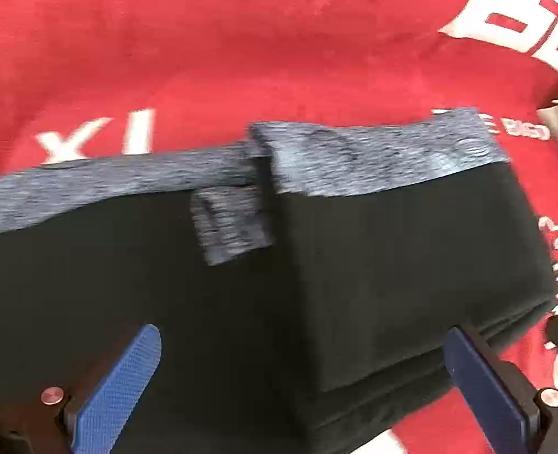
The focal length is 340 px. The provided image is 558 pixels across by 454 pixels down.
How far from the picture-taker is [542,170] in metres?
0.315

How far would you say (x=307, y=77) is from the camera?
265mm

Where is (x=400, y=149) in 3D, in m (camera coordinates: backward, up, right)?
(-0.200, 0.048, 0.075)

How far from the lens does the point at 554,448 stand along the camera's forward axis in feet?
0.140

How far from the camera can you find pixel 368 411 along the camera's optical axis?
146 millimetres

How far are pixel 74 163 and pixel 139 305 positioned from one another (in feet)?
0.298

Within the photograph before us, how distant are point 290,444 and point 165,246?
0.412 ft

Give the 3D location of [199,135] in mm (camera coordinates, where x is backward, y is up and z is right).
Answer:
(-229, 64, -56)

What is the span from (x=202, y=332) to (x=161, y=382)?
0.036 meters

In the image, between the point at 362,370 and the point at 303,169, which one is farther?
the point at 303,169

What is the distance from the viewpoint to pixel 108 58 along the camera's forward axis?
198mm

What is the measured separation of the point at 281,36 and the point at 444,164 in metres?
0.148

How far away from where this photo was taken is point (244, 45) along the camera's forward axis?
0.225 metres

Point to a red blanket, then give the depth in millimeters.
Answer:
(242, 13), 197 millimeters

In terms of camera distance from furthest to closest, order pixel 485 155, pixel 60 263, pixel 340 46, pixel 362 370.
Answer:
pixel 340 46, pixel 485 155, pixel 60 263, pixel 362 370

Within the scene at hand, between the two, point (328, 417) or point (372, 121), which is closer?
point (328, 417)

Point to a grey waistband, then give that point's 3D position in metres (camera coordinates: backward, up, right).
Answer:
(369,163), at (-0.190, 0.037, 0.052)

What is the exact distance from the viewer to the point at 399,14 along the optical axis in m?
0.223

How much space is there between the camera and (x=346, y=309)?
15.1 centimetres
